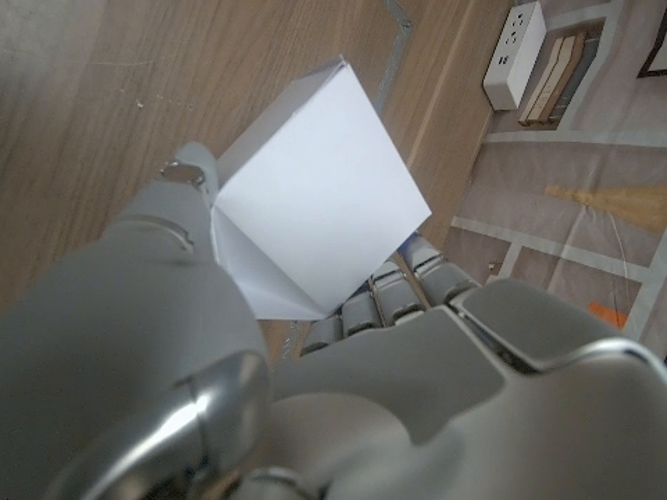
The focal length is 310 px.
If you measured straight from the carton located at (310, 195) to point (174, 143) with a ruler, what would you get (cm)? Number only. 21.2
closer one? the carton located at (310, 195) / point (581, 59) carton located at (310, 195)
Tell me how far into the scene point (150, 31) sits, measured from the camera. Use cm. Number only. 25.0
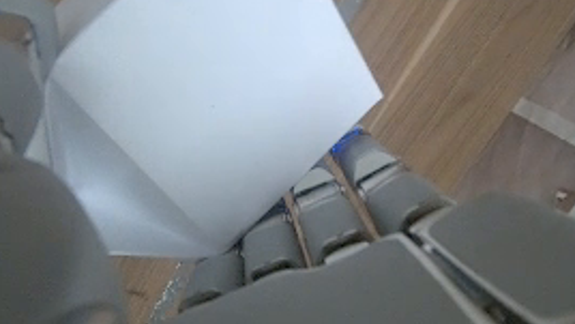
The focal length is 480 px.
If you measured straight from point (194, 61) to the carton located at (204, 63) with a ruler, what would you get (cm)? Number only. 0.3
closer one? point (453, 155) / the carton located at (204, 63) carton located at (204, 63)
Tell me how far into the scene point (194, 61) sits, measured from the camera. Use cm. Number only. 11.3
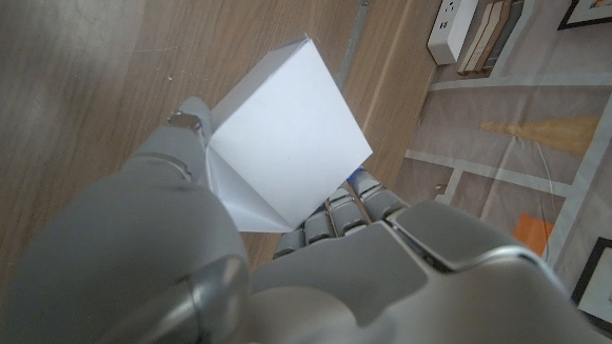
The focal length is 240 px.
If you measured straight from point (171, 73) to the carton located at (285, 142) with a ruler, what would you get (cm)? Number only. 21.8
closer one? point (171, 73) / point (313, 170) point (313, 170)
Tell me how far into the scene point (77, 156) sits, measured from the camera. Use cm. Number only. 23.3
